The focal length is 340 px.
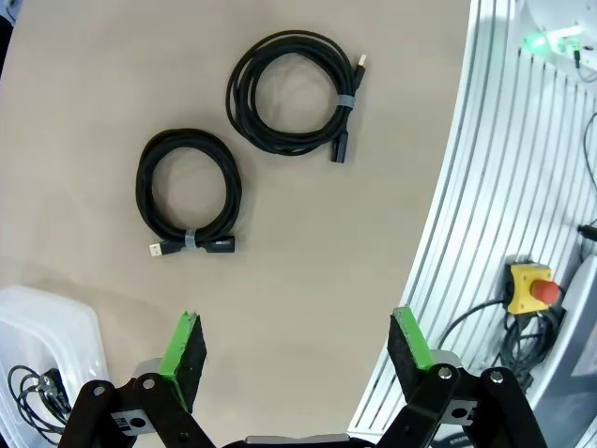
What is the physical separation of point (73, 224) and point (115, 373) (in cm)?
21.8

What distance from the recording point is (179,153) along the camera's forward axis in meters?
0.344

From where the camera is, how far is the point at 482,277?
0.526 meters

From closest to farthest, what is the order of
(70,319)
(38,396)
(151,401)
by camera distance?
(151,401) < (70,319) < (38,396)

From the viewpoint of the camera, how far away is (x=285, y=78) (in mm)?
328

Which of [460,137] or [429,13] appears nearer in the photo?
[429,13]

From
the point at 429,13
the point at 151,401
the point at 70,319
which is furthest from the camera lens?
the point at 70,319

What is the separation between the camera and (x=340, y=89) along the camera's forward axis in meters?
0.313

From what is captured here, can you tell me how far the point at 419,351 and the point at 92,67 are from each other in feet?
1.394

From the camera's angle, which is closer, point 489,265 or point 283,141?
point 283,141

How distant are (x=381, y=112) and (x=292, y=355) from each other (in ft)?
0.972

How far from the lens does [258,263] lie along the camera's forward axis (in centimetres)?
36.8

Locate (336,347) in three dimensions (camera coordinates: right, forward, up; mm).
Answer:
(46, 390, -147)

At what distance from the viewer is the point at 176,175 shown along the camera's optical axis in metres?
0.349

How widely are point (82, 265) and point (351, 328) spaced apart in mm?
345

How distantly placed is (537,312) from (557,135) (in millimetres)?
325

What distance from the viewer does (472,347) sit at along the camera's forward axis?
0.556 meters

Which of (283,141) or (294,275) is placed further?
(294,275)

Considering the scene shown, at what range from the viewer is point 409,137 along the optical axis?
1.114 ft

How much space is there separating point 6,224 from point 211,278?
33.1cm

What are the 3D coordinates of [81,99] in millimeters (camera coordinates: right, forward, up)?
(-258, 329, 150)

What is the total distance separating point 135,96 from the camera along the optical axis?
0.330 metres

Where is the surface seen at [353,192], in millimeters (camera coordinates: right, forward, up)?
(57, 352, 33)
